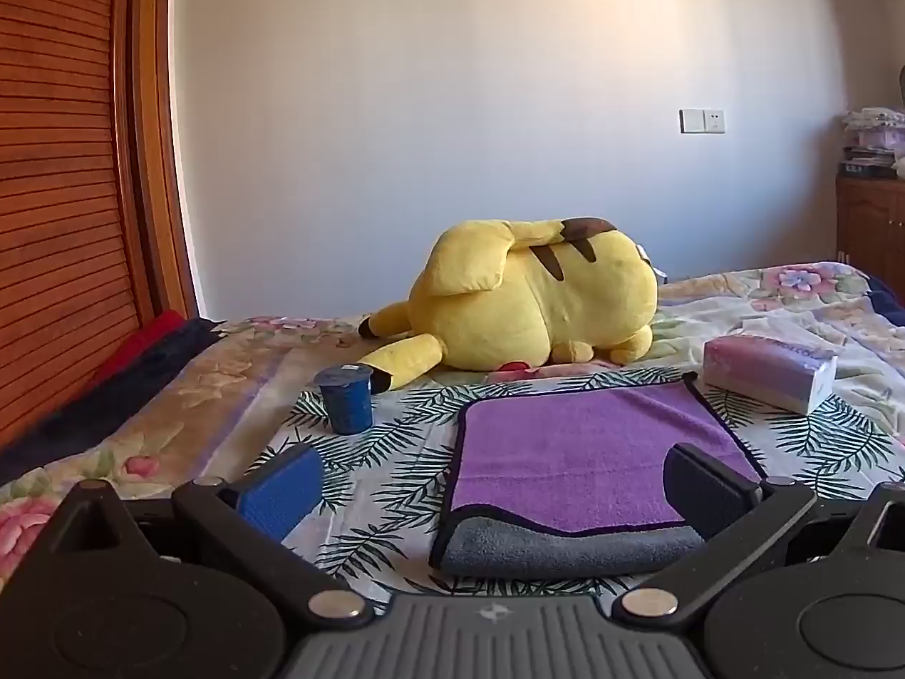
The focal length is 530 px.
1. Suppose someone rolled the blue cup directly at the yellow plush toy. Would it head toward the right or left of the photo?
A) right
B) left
A
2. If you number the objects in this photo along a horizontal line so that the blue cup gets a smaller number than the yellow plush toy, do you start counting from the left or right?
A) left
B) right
A
